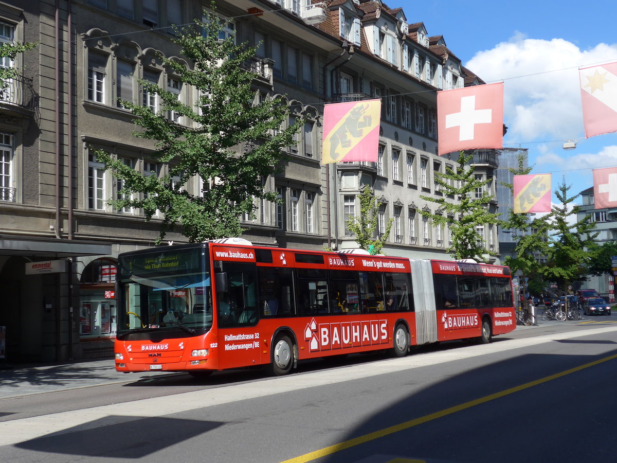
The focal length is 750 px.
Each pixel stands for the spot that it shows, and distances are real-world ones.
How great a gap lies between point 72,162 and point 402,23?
28.1 meters

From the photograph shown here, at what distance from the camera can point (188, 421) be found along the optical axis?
9484 mm

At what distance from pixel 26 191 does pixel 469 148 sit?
13.0 meters

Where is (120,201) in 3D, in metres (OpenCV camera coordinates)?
(-5.33, -0.85, 21.33)

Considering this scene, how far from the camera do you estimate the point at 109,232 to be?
80.4 feet

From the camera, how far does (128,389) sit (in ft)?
49.5

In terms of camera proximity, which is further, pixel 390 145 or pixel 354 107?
pixel 390 145

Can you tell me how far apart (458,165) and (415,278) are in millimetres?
30362

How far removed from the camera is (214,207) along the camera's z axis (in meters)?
21.9

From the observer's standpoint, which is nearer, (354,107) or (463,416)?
(463,416)

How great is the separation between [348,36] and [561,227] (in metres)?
21.8

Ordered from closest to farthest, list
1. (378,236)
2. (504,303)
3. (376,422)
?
(376,422) < (504,303) < (378,236)

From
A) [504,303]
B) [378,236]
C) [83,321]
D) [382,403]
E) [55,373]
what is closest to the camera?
[382,403]

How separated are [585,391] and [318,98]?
88.5ft

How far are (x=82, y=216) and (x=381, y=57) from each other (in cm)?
2398

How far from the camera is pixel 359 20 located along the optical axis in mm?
41281

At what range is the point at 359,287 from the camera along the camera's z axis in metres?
19.9

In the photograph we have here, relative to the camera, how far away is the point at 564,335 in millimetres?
28766

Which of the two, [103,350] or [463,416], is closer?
[463,416]

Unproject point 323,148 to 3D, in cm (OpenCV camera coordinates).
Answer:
(41, -223, 2020)

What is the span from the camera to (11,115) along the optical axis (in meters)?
21.8

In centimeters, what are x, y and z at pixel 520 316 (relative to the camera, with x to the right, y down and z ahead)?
(1246, 500, 4419)

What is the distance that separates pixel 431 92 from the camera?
4662 centimetres
